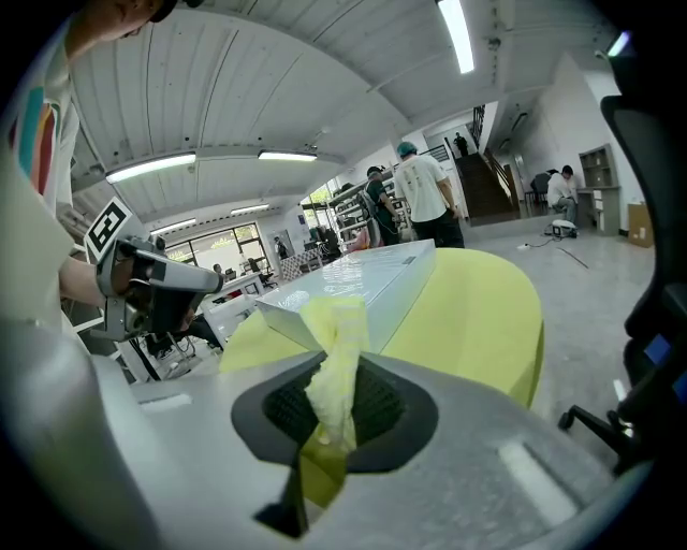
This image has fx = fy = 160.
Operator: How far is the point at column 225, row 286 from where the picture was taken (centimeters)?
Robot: 114.3 centimeters from the camera.
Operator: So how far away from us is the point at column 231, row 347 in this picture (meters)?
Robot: Looks like 0.267 meters.
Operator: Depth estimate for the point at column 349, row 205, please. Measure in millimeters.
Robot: Depth: 3969 millimeters.
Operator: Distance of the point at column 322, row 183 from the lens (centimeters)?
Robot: Around 444.3 centimeters.
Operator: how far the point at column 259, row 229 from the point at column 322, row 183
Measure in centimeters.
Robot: I get 263.3 centimeters.
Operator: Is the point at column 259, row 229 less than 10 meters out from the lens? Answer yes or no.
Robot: yes
